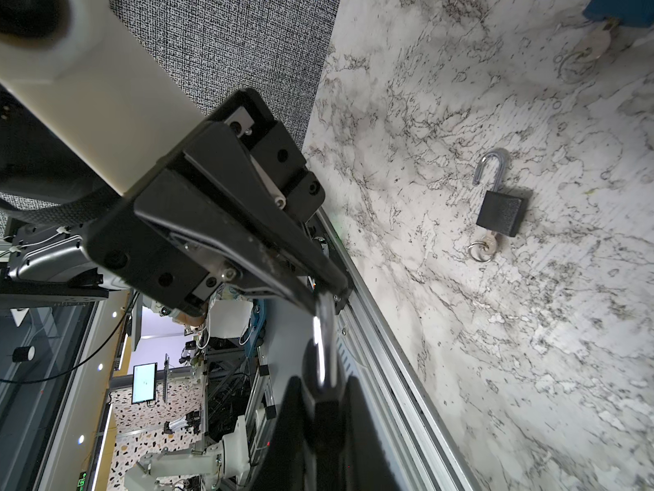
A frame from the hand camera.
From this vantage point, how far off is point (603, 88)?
0.168 metres.
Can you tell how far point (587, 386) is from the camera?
0.173 metres.
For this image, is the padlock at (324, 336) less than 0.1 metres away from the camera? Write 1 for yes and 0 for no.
1
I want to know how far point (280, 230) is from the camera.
0.083 metres.
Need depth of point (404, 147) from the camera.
0.328 metres.
